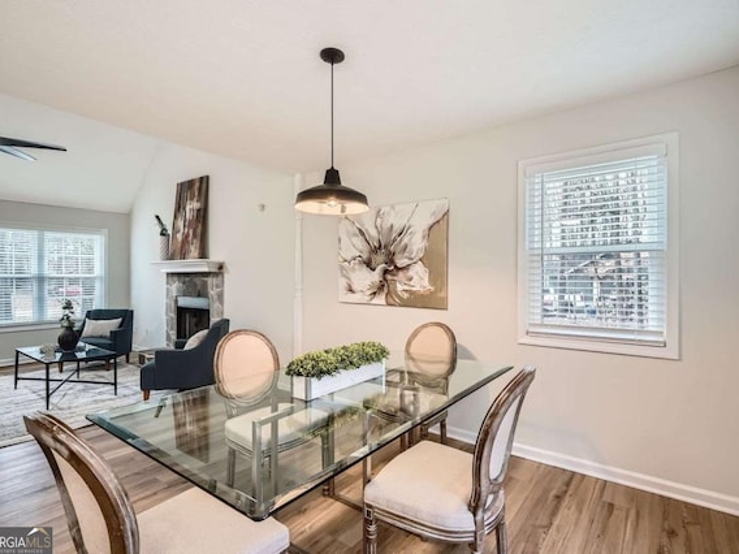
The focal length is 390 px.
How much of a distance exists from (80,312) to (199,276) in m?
2.51

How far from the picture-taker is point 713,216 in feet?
7.05

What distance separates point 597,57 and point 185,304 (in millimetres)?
5776

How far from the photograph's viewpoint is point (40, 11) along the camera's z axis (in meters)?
1.79

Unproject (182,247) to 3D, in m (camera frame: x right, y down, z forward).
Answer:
(-2.79, -0.44, 6.04)

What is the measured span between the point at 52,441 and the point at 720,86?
133 inches

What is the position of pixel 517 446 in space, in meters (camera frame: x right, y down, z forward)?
(1.10, 1.26, 2.87)

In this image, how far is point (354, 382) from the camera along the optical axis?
2.28 metres

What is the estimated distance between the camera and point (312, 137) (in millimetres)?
3229

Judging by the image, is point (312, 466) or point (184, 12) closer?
point (312, 466)

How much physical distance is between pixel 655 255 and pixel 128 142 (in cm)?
677

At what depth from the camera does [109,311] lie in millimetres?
6047

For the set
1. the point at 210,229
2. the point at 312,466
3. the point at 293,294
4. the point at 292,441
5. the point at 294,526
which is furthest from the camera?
the point at 210,229

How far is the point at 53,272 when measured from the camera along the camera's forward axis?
21.1 feet

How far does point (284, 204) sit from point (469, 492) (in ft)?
12.4

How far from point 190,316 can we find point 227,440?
4750 millimetres

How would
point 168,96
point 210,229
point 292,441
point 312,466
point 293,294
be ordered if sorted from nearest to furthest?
point 312,466, point 292,441, point 168,96, point 293,294, point 210,229

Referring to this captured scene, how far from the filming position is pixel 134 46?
6.66 ft

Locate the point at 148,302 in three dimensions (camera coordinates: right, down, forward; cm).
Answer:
(-369, 43, 678)

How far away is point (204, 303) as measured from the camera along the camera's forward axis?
564cm

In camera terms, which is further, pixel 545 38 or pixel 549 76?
pixel 549 76

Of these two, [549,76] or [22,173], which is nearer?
[549,76]

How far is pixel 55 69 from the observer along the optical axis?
2264 mm
